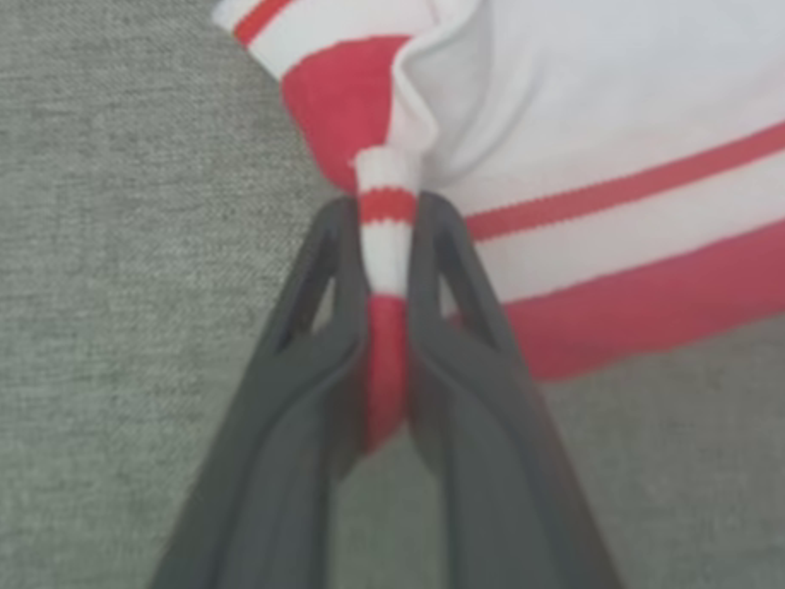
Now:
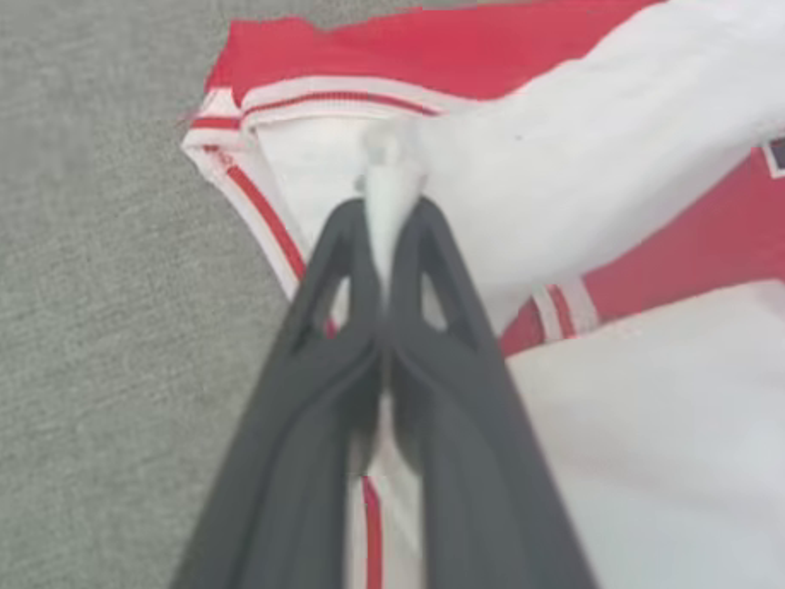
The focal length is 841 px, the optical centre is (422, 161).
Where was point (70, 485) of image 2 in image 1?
[67, 187]
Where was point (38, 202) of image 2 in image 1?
out of view
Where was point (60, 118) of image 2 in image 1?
out of view
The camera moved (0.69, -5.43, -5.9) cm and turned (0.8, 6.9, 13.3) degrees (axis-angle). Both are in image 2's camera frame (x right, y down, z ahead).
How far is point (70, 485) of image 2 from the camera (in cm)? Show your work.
Match in image 1: (67, 187)
Lens distortion: small
With the camera's turn undone = (67, 187) rotated by (-0.8, -6.9, -13.3) degrees = (-41, 299)
Parallax in y = 299 - 485 = -186 px
Pixels from centre = 299 - 161 = 138 px
Depth = (focal length · move down - pixels from centre · move ahead) / parallax = (841 · (-5.43) - 138 · (-5.9)) / (-186) = (-4566.63 - (-814.2)) / (-186) = -3752.43 / (-186) = 20.2 cm
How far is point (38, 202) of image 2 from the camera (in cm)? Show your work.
Match in image 1: out of view, so can't triangulate
Depth by eye ≈ 22.3 cm
